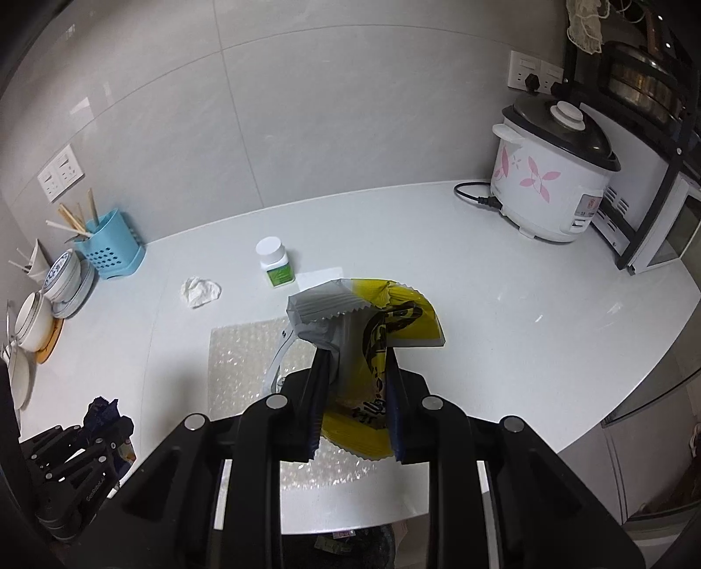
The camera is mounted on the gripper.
Operator: Is the camera more than 20 inches away from the flowered rice cooker at (552, 175)? (yes/no)
Robot: no
Operator: Is point (222, 121) less than 35 inches from the camera? (yes/no)
Robot: yes
Operator: How much more distant than point (400, 317) is point (421, 510)?
Robot: 3.4 inches
Operator: does point (495, 275) exceed 26 inches in distance from the camera
(yes/no)
Robot: no
Operator: Give me the depth of point (497, 195).
Robot: 17.5 inches
